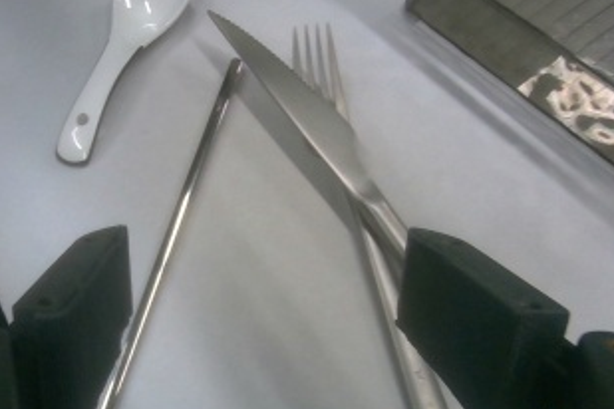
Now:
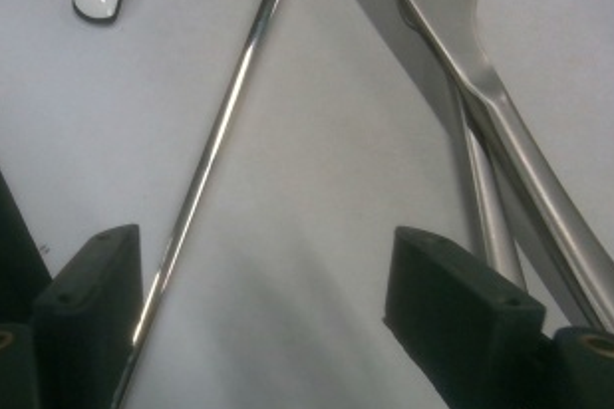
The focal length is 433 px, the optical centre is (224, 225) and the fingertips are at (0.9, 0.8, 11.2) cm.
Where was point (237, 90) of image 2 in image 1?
[183, 209]
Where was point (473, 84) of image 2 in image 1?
[360, 194]
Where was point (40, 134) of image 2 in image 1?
[26, 250]
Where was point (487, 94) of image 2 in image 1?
[371, 201]
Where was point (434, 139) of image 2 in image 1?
[339, 238]
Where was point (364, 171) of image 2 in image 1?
[287, 265]
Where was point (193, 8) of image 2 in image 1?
[149, 151]
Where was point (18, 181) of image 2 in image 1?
[6, 290]
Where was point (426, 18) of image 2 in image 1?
[318, 147]
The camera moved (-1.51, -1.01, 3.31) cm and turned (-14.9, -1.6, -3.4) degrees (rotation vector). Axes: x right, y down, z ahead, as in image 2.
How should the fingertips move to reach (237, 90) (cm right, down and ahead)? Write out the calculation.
Match in image 1: (183, 209)
Lens distortion: small
With the camera's turn undone = (183, 209) rotated by (14.9, 1.6, 3.4) degrees = (198, 91)
Shift in x = 198 - 237 = -39 px
Pixels from centre = 198 - 224 = -26 px
Depth = (focal length × move right - pixels from centre × move ahead) / shift = (433 × (-1.51) - (-26) × 3.31) / (-39) = (-653.83 - (-86.06)) / (-39) = -567.77 / (-39) = 14.6 cm
Right of the camera = (x - centre x) × depth / focal length = (237 - 224) × 14.6 / 433 = 0.4 cm
Down from the camera = (y - centre y) × depth / focal length = (90 - 225) × 14.6 / 433 = -4.6 cm
From the fingertips = (right, down, depth) - fingertips = (0.4, -4.6, 14.6) - (0.9, 0.8, 11.2) = (-0.5, -5.4, 3.4) cm
Would closing now pinch that exact spot? no
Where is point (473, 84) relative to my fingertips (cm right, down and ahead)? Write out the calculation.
Match in image 1: (360, 194)
Lens distortion: small
With the camera's turn undone = (360, 194) rotated by (14.9, 1.6, 3.4) degrees = (386, 84)
Shift in x = 386 - 473 = -87 px
Pixels from centre = 386 - 224 = 162 px
Depth = (focal length × move right - pixels from centre × move ahead) / shift = (433 × (-1.51) - 162 × 3.31) / (-87) = (-653.83 - 536.22) / (-87) = -1190.05 / (-87) = 13.7 cm
Right of the camera = (x - centre x) × depth / focal length = (473 - 224) × 13.7 / 433 = 7.9 cm
Down from the camera = (y - centre y) × depth / focal length = (84 - 225) × 13.7 / 433 = -4.5 cm
From the fingertips = (right, down, depth) - fingertips = (7.9, -4.5, 13.7) - (0.9, 0.8, 11.2) = (7.0, -5.3, 2.5) cm
Would closing now pinch that exact spot? no
